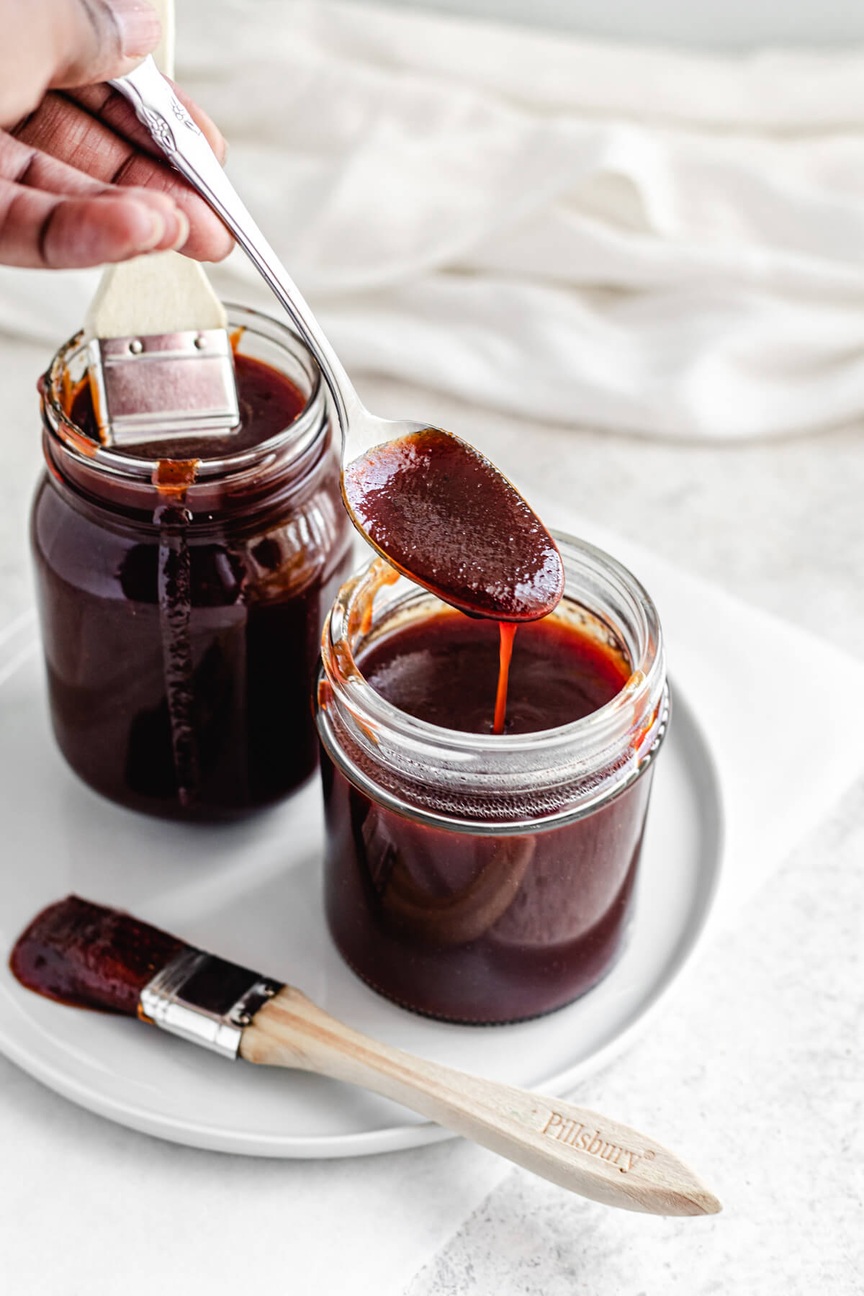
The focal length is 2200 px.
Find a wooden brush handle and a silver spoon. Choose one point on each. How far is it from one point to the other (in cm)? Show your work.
Wooden brush handle: pixel (484, 1111), depth ≈ 49.2 cm
Silver spoon: pixel (384, 453), depth ≈ 51.3 cm
Difference across the image ≈ 15.1 cm
Depth difference = 51.3 - 49.2 = 2.1 cm
Distance = √(difference across the image² + depth difference²) = √(15.1² + 2.1²) = 15.2 cm
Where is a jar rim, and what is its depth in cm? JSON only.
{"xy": [492, 758], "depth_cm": 48.2}
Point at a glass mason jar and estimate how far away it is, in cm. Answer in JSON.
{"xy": [186, 599], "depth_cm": 52.5}
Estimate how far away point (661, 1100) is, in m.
0.528
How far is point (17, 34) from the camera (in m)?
0.459
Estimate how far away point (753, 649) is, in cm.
63.8
